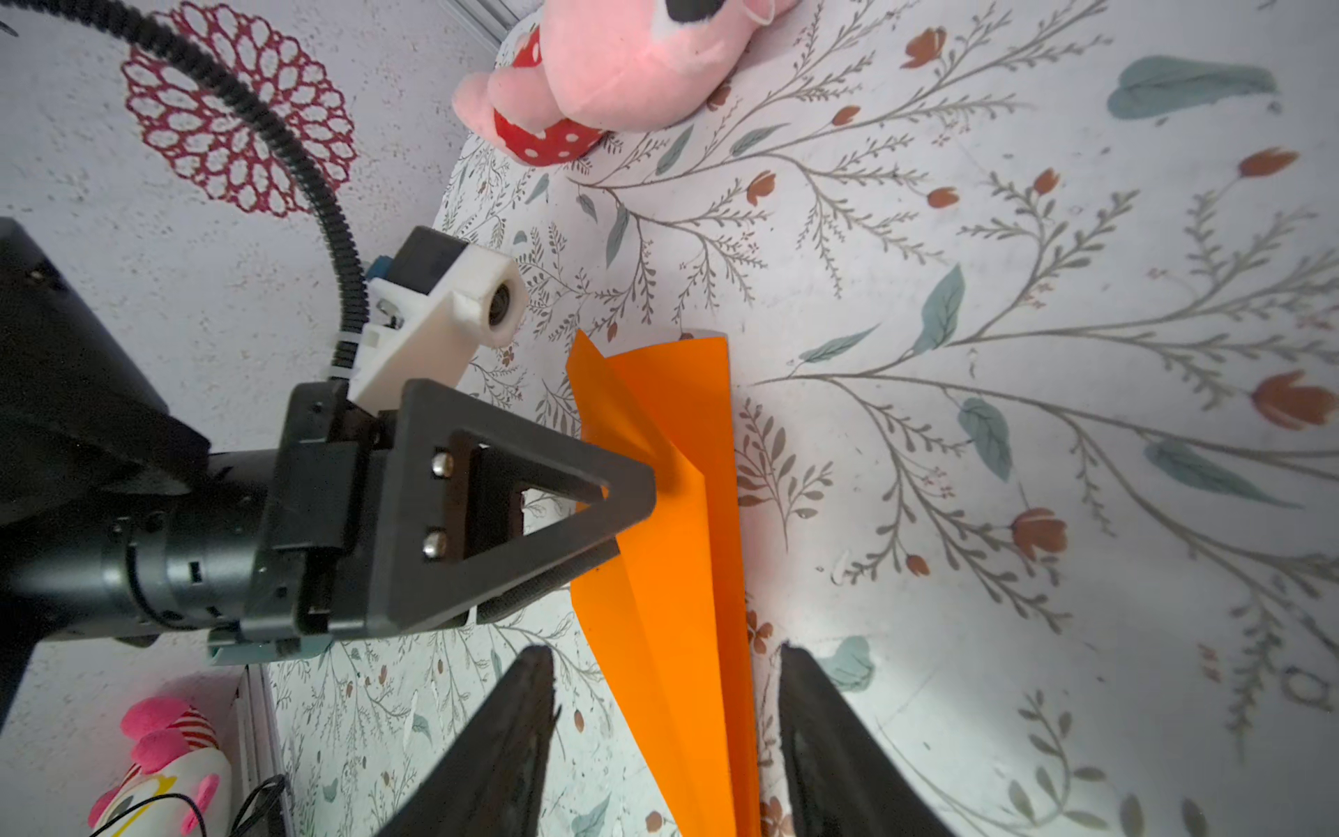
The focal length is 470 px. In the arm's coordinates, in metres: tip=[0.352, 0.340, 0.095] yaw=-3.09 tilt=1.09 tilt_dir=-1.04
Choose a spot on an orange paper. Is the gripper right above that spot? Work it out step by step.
Orange paper: at (657, 605)
Spot straight below the gripper: (822, 659)
Gap right in the image ≈ -0.045 m
Gap up in the image ≈ 0.015 m
Image right, in the arm's axes = (cos(yaw), sin(yaw)) = (cos(-3.09), sin(-3.09)) = (-0.999, -0.052)
Image up, in the arm's axes = (-sin(yaw), cos(yaw)) = (0.052, -0.999)
Move = gap right × image right + gap up × image up = -0.045 × (-0.999, -0.052) + 0.015 × (0.052, -0.999) = (0.046, -0.013) m
Goal = tip + move = (0.352, 0.340) + (0.046, -0.013) = (0.398, 0.327) m
Length of the move = √(0.046² + (-0.013)²) = 0.048 m
Lined up (within 0.02 m)? 0.048 ≥ 0.02, so no
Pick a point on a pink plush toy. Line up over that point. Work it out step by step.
Pink plush toy: at (625, 65)
Spot straight below the gripper: (822, 659)
Gap right in the image ≈ -0.027 m
Gap up in the image ≈ 0.226 m
Image right, in the arm's axes = (cos(yaw), sin(yaw)) = (cos(-3.09), sin(-3.09)) = (-0.999, -0.052)
Image up, in the arm's axes = (-sin(yaw), cos(yaw)) = (0.052, -0.999)
Move = gap right × image right + gap up × image up = -0.027 × (-0.999, -0.052) + 0.226 × (0.052, -0.999) = (0.039, -0.224) m
Goal = tip + move = (0.352, 0.340) + (0.039, -0.224) = (0.391, 0.116) m
Length of the move = √(0.039² + (-0.224)²) = 0.227 m
Lined up already (within 0.02 m)? 0.227 ≥ 0.02, so no
